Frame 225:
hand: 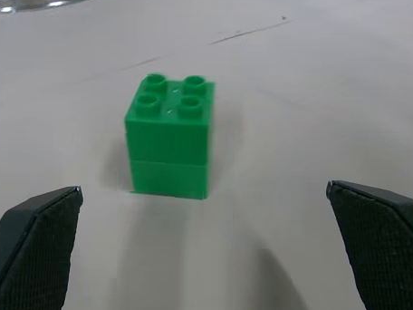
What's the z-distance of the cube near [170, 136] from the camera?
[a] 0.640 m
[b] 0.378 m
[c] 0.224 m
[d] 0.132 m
d

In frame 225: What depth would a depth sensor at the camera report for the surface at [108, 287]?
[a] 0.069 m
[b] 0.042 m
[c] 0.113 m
c

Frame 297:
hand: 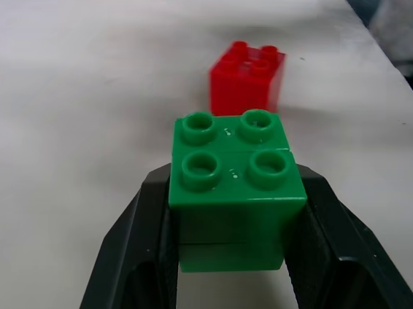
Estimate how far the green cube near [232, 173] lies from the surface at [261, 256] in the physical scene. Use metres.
0.026 m.

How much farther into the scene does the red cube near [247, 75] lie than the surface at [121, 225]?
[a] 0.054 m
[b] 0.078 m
b

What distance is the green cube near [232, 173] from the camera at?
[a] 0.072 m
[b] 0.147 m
a

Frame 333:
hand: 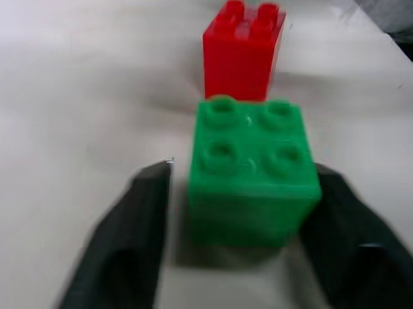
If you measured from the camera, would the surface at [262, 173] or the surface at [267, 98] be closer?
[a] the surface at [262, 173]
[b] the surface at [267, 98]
a

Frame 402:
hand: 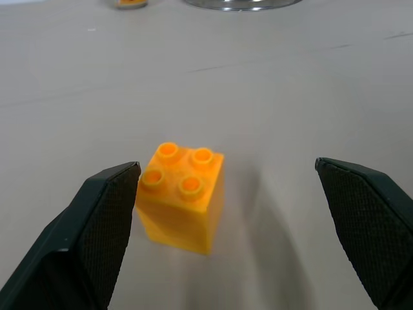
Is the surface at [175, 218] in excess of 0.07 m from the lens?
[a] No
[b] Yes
b

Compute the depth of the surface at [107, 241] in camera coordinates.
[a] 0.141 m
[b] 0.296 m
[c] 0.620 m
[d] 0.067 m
d

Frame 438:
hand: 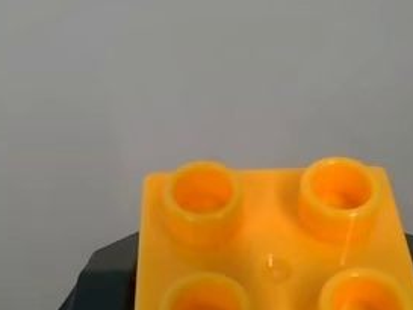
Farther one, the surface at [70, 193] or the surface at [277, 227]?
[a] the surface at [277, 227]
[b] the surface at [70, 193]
b

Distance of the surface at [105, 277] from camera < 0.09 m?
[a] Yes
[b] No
a

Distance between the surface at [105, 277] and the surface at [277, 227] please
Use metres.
0.022 m.

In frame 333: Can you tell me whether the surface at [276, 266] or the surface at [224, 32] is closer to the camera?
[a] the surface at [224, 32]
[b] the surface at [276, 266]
b

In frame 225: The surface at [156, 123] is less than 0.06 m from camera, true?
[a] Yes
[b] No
b

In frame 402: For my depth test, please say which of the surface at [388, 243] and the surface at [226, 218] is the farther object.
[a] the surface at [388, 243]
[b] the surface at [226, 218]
b

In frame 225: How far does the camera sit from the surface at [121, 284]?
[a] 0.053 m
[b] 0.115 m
b

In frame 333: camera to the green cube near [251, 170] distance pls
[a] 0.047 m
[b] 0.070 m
b

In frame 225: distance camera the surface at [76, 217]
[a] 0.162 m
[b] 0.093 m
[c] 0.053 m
b

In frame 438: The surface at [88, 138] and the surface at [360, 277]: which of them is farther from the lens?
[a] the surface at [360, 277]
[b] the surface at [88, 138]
b

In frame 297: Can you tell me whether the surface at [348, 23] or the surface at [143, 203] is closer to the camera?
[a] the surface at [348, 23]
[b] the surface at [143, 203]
b

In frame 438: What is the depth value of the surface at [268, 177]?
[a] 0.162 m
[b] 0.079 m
b

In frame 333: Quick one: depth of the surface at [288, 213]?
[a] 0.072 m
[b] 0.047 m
a

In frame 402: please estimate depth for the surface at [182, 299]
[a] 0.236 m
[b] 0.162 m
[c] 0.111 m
c

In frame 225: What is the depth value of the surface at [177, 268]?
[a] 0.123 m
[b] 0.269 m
a

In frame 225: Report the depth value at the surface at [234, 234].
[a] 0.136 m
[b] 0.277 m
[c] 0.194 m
a

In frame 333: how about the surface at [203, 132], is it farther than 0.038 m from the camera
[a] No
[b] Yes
b

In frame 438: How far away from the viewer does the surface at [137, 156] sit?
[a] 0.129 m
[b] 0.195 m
a

